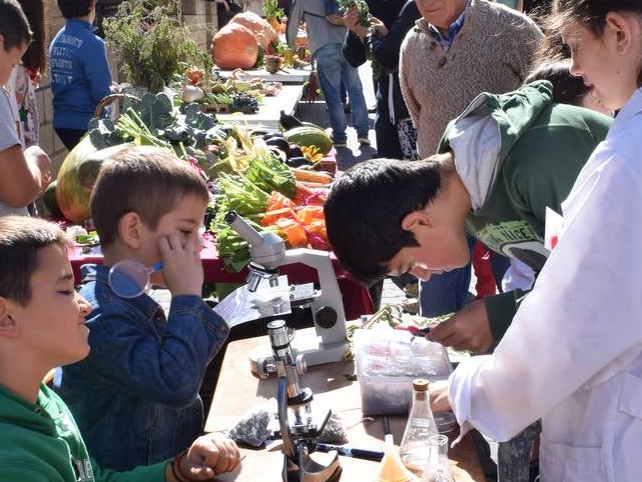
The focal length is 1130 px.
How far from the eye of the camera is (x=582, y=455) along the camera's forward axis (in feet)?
7.23

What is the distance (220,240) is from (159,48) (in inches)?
213

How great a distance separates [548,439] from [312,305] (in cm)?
103

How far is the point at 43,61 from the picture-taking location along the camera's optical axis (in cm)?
529

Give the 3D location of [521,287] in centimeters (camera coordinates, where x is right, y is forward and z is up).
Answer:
(59, 331, -14)

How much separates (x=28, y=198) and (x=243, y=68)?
14.6 meters

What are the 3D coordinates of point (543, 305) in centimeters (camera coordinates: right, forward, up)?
(42, 213, -12)

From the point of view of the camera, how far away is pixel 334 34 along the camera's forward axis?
11980mm

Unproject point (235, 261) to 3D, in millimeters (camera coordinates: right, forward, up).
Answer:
(-337, 4470, -81)

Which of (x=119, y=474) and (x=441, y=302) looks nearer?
(x=119, y=474)

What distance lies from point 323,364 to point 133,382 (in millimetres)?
664

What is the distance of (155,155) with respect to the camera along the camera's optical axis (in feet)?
9.84

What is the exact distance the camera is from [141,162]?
9.62 feet

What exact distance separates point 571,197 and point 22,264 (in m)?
1.07

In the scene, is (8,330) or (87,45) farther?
(87,45)

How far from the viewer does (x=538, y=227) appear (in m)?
2.70

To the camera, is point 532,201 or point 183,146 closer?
point 532,201

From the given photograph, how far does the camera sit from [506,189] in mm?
2687

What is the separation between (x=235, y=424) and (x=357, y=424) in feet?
0.97

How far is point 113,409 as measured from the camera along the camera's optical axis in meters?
2.89

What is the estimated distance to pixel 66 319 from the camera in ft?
7.42

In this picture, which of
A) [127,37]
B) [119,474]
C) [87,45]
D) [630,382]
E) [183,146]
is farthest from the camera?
[127,37]

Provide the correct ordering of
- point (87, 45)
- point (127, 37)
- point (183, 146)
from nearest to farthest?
point (183, 146) → point (87, 45) → point (127, 37)
